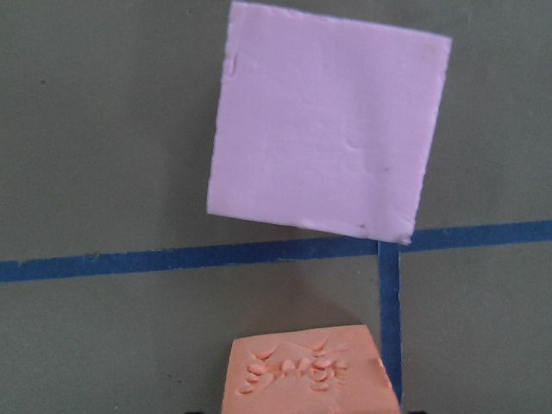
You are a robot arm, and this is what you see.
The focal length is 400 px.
Input: Not the length, the width: how wide is the pink block @ (328, 120)? Answer in millimetres. Roughly is fine. Leave out the unit.
Output: 62
Input: how far is it the orange block @ (307, 374) to the pink block @ (328, 120)
Answer in millimetres. Roughly is fine. Leave out the unit.
Output: 91
Input: How far away does the pink block @ (328, 120) sit from the point where this was shot? Answer in millimetres. Roughly is fine. Leave out the unit.
Output: 113
